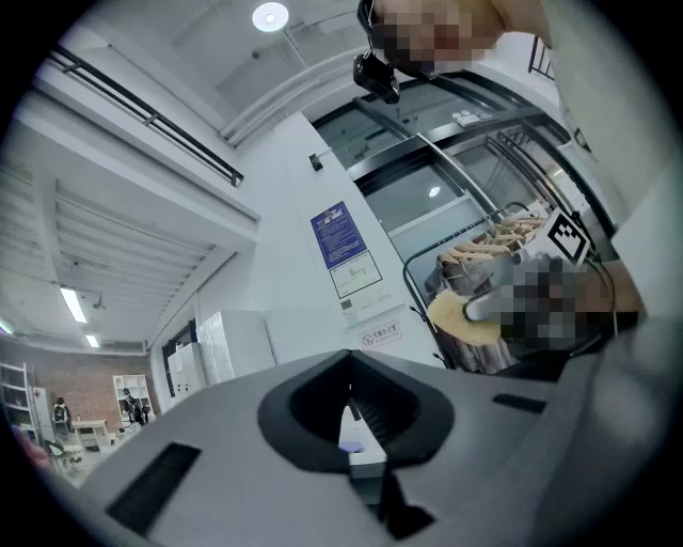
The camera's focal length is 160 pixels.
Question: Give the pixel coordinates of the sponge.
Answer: (461, 313)

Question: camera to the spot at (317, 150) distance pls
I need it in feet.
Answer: 5 feet, roughly.

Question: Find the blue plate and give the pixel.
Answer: I can't see the blue plate here.

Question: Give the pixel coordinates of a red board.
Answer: I don't see the red board anywhere in the frame.

